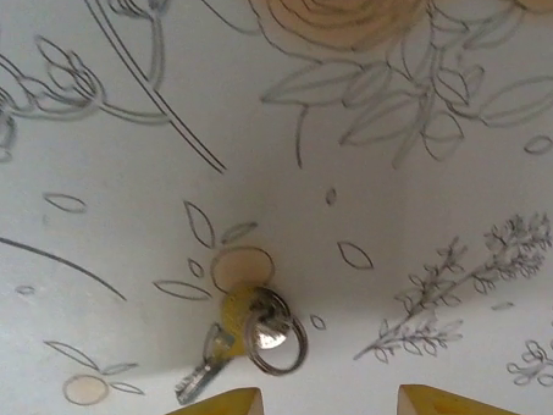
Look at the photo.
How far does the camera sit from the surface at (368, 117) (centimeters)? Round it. ~9 centimeters
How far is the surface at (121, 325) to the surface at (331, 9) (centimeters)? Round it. ~7 centimeters
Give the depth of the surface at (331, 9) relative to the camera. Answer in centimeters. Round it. ~9 centimeters
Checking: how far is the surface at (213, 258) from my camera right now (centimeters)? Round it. ~10 centimeters
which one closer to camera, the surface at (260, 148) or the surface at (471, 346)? The surface at (260, 148)
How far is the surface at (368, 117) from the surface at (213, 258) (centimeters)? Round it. ~4 centimeters
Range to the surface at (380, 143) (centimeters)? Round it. ~10 centimeters
